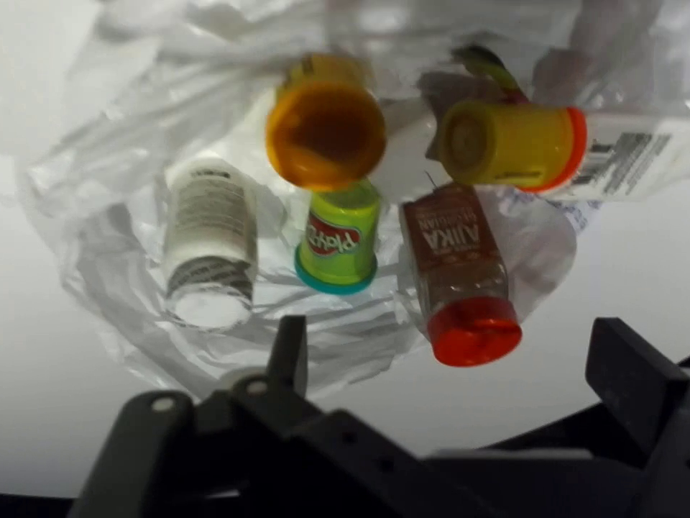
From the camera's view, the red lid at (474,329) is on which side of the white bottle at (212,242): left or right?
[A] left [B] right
[B] right

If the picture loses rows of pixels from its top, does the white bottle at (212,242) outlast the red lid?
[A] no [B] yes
[A] no

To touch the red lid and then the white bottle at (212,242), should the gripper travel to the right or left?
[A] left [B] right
[A] left

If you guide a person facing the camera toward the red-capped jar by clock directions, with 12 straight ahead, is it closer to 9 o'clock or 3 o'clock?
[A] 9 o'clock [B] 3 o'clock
[A] 9 o'clock

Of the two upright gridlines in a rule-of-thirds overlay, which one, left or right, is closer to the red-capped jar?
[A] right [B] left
[A] right

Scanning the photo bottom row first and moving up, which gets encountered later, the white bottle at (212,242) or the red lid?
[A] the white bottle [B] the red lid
[A] the white bottle

